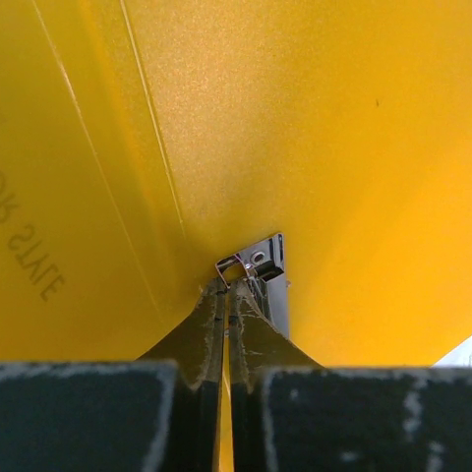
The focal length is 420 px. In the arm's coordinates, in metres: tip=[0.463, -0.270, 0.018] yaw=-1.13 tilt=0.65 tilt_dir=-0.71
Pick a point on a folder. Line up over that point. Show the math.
Folder: pixel (402, 147)
Where the gripper would land: (226, 289)
Offset right in the image ≈ 0.088 m
Offset up in the image ≈ 0.030 m
Image right, in the arm's axes = (cos(yaw), sin(yaw)) = (cos(-1.13), sin(-1.13)) = (0.427, -0.904)
Image up, in the arm's axes = (-sin(yaw), cos(yaw)) = (0.904, 0.427)
Move = offset right × image right + offset up × image up = 0.088 × (0.427, -0.904) + 0.030 × (0.904, 0.427) = (0.065, -0.067) m
New position = tip + move = (0.463, -0.270) + (0.065, -0.067) = (0.528, -0.337) m
Length of the move = √(0.065² + (-0.067)²) = 0.093 m
Lined up before the move (within 0.02 m)? 0.093 ≥ 0.02, so no
